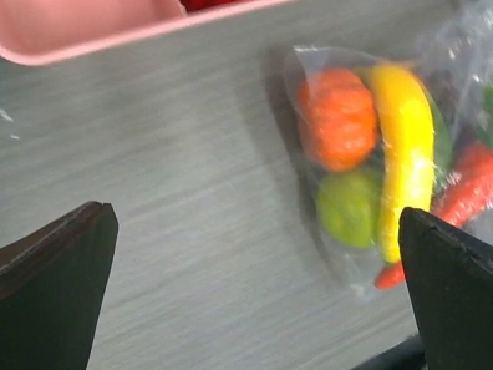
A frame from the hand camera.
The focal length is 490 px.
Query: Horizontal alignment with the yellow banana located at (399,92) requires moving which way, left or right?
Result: Right
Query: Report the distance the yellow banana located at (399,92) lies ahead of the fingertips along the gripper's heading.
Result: About 177 mm
